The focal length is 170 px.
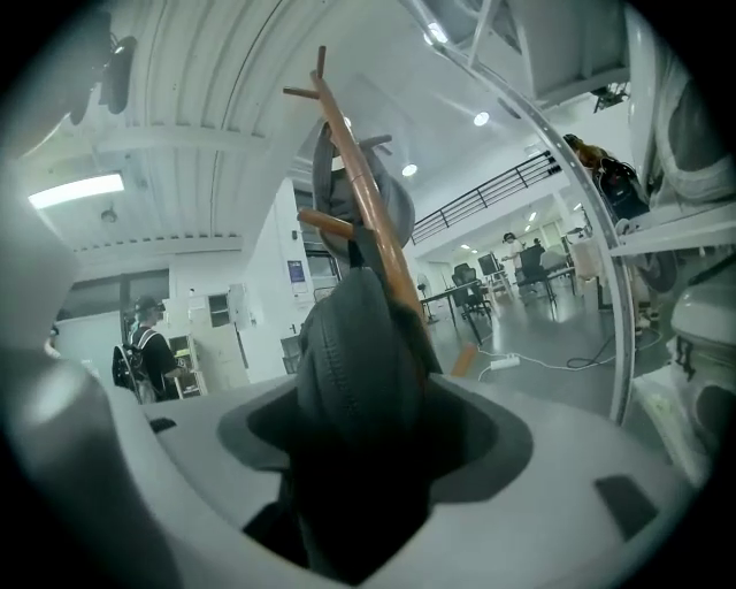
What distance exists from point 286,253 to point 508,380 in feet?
11.90

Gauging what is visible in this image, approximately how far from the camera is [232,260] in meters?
2.43

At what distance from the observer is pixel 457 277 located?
3327 mm

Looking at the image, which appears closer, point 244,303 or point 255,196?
point 255,196

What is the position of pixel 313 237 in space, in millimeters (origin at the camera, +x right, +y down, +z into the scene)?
(-1311, -1318, 4012)

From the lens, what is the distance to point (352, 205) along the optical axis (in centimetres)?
25.1

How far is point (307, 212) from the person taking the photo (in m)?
0.16

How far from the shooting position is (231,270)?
2.38 meters

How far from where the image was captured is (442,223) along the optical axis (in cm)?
544.5

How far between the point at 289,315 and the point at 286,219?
2.06 meters

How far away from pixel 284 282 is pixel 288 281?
69mm

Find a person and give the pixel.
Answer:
[143, 345]

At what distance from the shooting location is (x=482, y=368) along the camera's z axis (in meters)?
1.23

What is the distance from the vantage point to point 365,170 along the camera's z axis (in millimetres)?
197

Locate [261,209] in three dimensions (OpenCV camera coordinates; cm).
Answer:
(-133.9, -103.7, 187.8)

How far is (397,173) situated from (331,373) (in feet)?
21.07

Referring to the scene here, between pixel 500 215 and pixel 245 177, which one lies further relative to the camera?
pixel 500 215

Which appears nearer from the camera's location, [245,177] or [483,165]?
[245,177]
